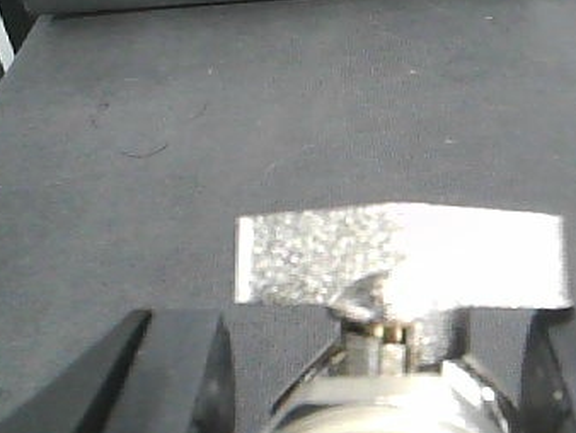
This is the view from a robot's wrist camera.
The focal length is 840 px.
> Estimate how far from the lens the flat textured metal handle at (401, 258) is.
That's 101 millimetres.
> Range to the point at (103, 130)?
I'd say 782 millimetres.
> From where the camera sits, does the point at (341, 248) lie nearer than the point at (467, 116)? Return a boolean.
True
> I want to know how far the point at (82, 331) is from the camera.
It's roughly 593 millimetres from the lens.
> Please verify whether the lens is less than 1700 millimetres from the point at (406, 98). Return a boolean.
True
> How far apart are the point at (103, 130) and the flat textured metal handle at (401, 258) in real space, point to point?
710 millimetres or so.
